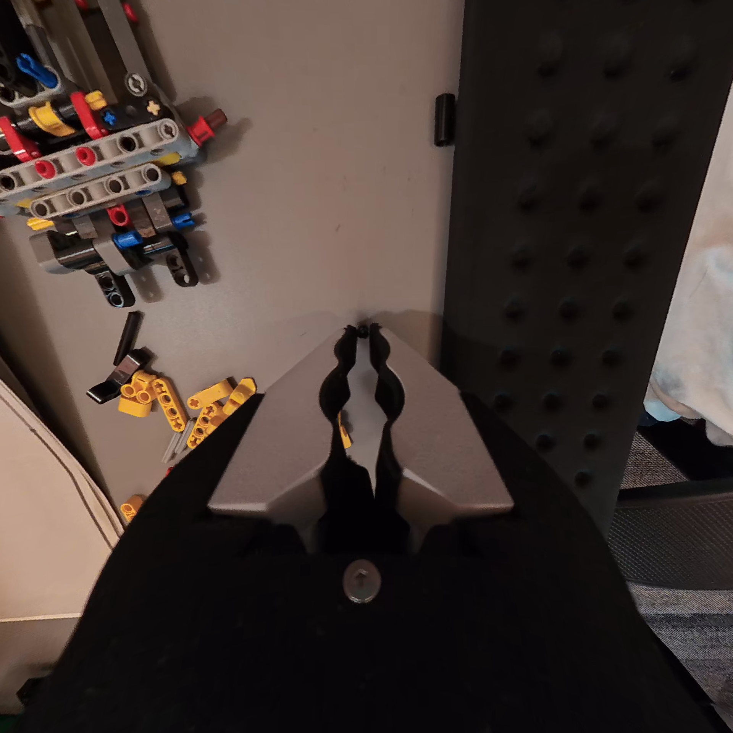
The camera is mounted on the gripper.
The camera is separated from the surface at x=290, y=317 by 0.157m.
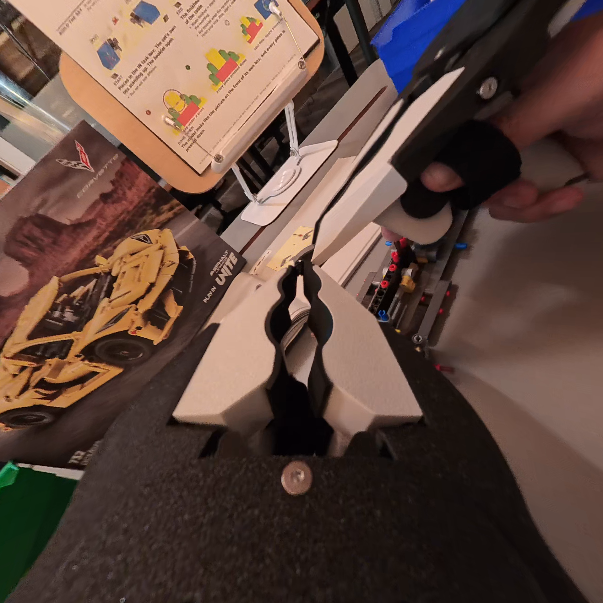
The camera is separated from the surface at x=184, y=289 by 0.389m.
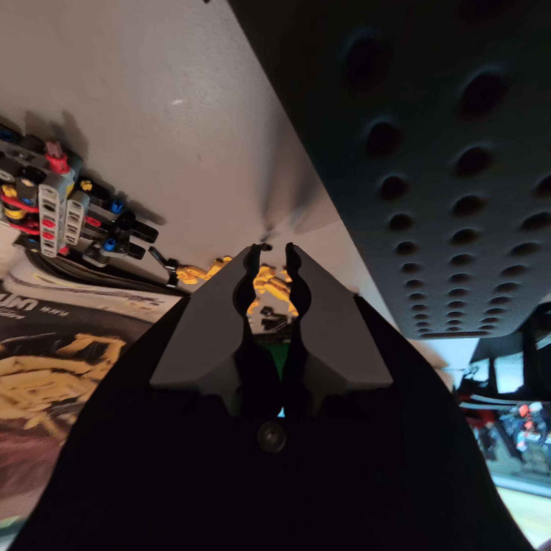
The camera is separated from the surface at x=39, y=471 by 0.301m.
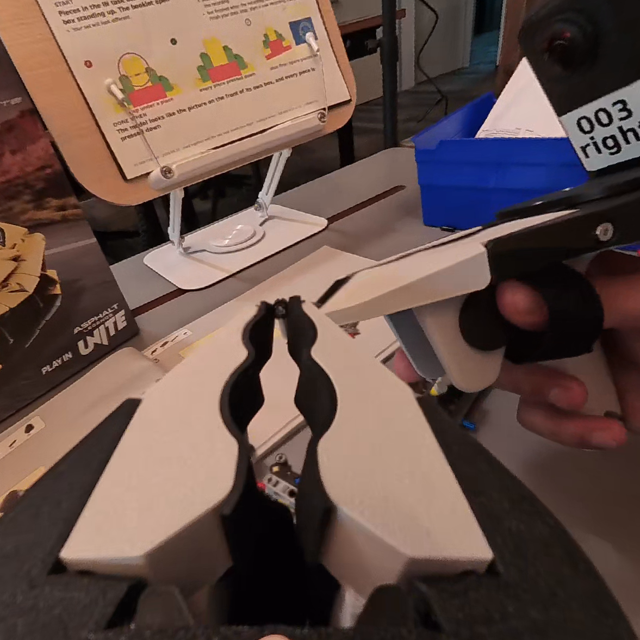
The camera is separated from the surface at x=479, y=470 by 0.080m.
